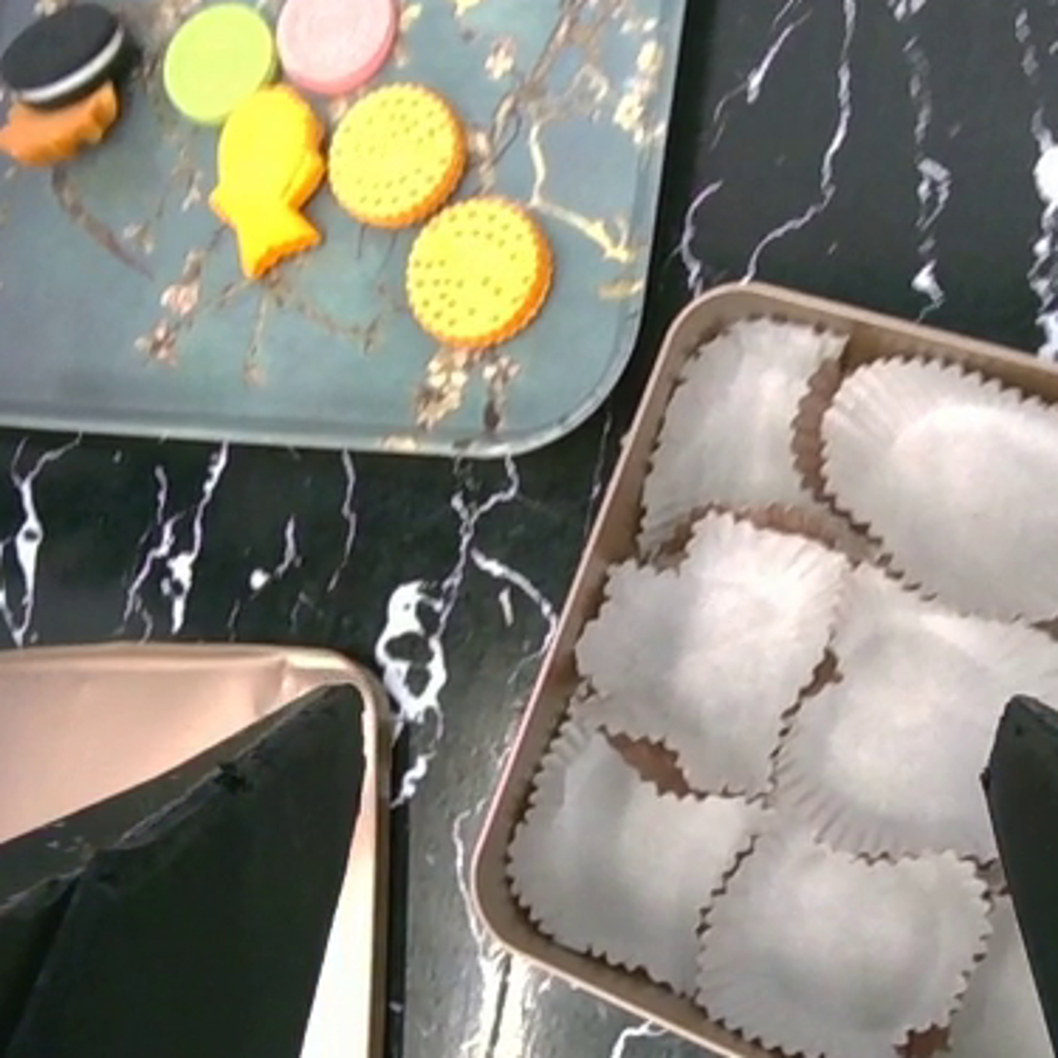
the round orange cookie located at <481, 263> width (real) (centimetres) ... 4.8
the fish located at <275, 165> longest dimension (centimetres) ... 6.4
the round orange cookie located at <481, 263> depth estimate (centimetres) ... 35.1
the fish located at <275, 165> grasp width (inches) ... 1.4
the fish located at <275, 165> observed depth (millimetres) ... 368
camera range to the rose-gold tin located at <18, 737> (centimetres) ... 38.4
